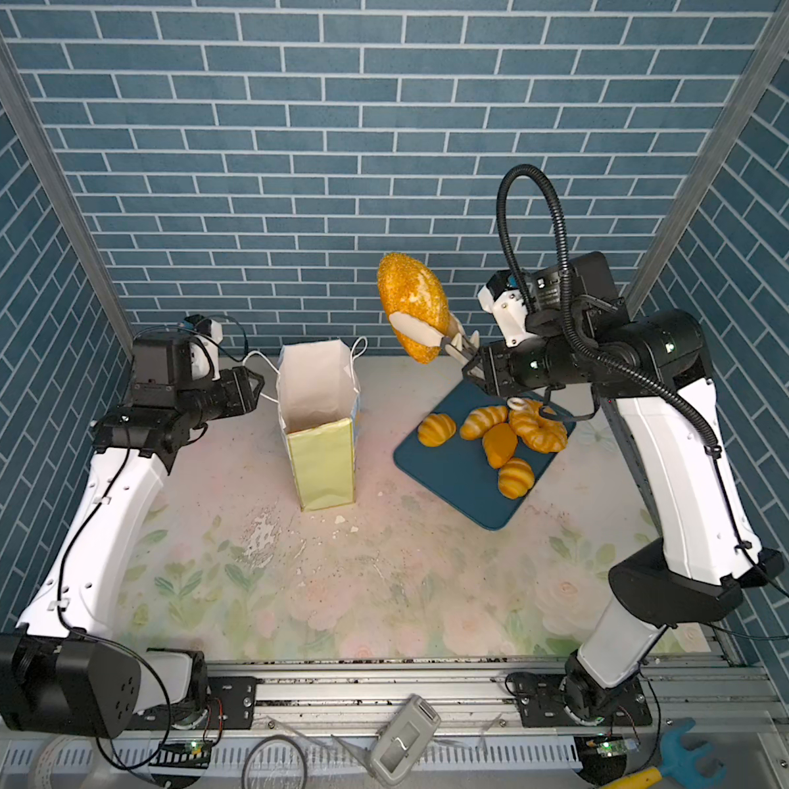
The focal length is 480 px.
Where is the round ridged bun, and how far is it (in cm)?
(436, 430), 104.7 cm
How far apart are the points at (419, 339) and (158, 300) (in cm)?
73.2
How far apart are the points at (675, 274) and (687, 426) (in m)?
0.768
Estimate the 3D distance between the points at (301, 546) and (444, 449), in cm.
37.3
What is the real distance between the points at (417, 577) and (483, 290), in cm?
54.3
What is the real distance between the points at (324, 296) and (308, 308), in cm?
5.3
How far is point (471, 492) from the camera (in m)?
0.987
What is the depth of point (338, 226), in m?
1.009
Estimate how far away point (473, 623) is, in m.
0.833
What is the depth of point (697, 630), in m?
0.826
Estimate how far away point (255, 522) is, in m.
0.956
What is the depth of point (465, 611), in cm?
85.2
